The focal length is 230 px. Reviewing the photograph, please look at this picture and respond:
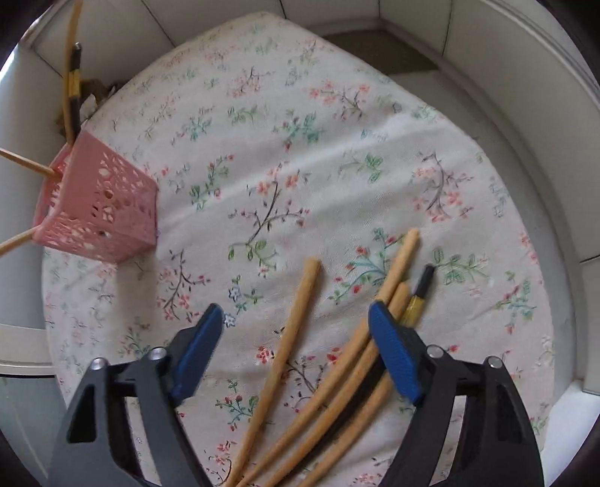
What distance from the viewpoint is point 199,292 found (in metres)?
0.150

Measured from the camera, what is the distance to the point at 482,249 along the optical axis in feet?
0.375

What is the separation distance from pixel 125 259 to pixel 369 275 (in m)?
0.208

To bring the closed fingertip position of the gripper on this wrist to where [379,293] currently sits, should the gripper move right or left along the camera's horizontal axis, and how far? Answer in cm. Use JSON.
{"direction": "right", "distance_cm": 4.6}

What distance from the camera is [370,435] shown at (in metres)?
0.103

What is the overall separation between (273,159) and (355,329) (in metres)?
0.130

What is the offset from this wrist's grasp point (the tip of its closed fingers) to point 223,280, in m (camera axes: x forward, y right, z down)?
(0.019, -0.050, -0.015)

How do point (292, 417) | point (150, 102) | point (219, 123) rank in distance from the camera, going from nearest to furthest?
point (292, 417), point (219, 123), point (150, 102)

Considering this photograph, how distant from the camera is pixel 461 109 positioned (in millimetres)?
466

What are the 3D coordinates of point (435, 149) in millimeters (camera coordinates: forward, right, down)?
(138, 104, -74)

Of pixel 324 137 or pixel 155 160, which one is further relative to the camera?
pixel 155 160

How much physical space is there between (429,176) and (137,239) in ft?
0.725

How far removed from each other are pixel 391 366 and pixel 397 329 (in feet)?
0.053

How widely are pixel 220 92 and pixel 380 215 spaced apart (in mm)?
211

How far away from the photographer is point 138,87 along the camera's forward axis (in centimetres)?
25.8

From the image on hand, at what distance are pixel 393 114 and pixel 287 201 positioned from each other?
0.386 ft

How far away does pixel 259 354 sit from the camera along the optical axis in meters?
0.131

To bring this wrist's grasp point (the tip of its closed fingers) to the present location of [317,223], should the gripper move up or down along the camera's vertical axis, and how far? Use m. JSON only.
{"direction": "up", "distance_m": 0.052}

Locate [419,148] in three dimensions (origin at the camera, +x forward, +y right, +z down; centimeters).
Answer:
(14.1, 9.0, -7.4)

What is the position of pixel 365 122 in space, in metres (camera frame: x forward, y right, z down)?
(0.157, 0.054, -0.099)

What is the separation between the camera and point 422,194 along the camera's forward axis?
0.133 m

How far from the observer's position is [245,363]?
13.2 centimetres

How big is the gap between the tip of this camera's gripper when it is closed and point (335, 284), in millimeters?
27

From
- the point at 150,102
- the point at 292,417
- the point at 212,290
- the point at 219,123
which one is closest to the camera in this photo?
the point at 292,417

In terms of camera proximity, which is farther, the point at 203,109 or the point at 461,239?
the point at 203,109

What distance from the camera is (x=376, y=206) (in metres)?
0.138

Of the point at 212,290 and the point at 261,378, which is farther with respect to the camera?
the point at 212,290
